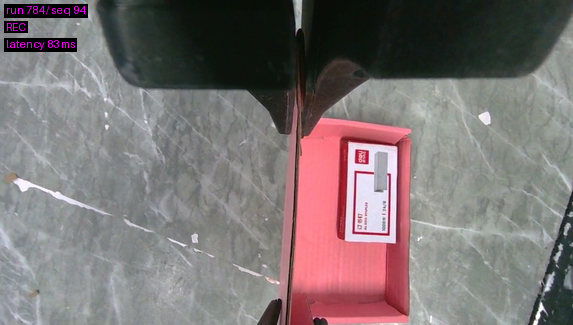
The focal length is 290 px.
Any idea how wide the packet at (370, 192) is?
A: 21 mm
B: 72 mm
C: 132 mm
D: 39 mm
D: 39 mm
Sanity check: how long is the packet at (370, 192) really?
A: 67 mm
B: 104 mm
A: 67 mm
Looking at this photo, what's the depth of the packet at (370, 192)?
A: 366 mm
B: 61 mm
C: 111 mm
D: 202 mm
D: 202 mm
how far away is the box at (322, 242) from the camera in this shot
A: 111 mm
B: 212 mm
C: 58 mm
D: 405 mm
B: 212 mm
